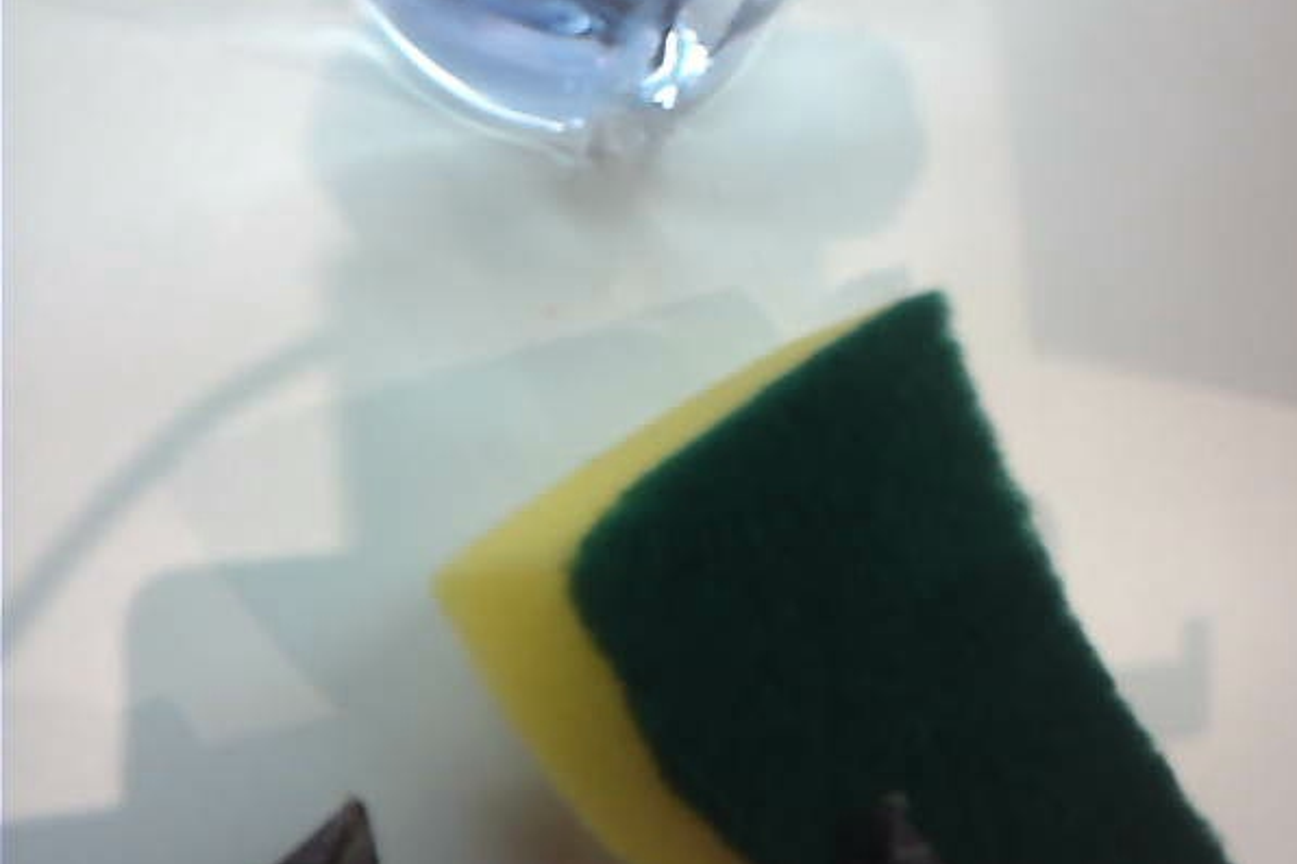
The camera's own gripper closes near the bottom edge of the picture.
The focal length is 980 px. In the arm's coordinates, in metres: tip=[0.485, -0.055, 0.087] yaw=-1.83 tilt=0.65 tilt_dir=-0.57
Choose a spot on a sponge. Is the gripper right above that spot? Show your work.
Sponge: pixel (786, 614)
Where the gripper would land: (580, 759)
Error right in the picture ≈ 0.026 m
Error up in the picture ≈ 0.019 m
Picture right, in the arm's axes = (cos(yaw), sin(yaw)) = (cos(-1.83), sin(-1.83)) = (-0.256, -0.967)
Picture up, in the arm's axes = (-sin(yaw), cos(yaw)) = (0.967, -0.256)
Move = error right × picture right + error up × picture up = 0.026 × (-0.256, -0.967) + 0.019 × (0.967, -0.256) = (0.012, -0.030) m
New position = tip + move = (0.485, -0.055) + (0.012, -0.030) = (0.497, -0.085) m
Distance to move = √(0.012² + (-0.030)²) = 0.032 m
Lined up (within 0.02 m)? 0.032 ≥ 0.02, so no
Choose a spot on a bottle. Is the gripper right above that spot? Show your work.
Bottle: pixel (573, 33)
Where the gripper would land: (580, 759)
Error right in the picture ≈ -0.006 m
Error up in the picture ≈ 0.090 m
Picture right, in the arm's axes = (cos(yaw), sin(yaw)) = (cos(-1.83), sin(-1.83)) = (-0.256, -0.967)
Picture up, in the arm's axes = (-sin(yaw), cos(yaw)) = (0.967, -0.256)
Move = error right × picture right + error up × picture up = -0.006 × (-0.256, -0.967) + 0.090 × (0.967, -0.256) = (0.089, -0.017) m
New position = tip + move = (0.485, -0.055) + (0.089, -0.017) = (0.574, -0.072) m
Distance to move = √(0.089² + (-0.017)²) = 0.091 m
Lined up (within 0.02 m)? 0.091 ≥ 0.02, so no
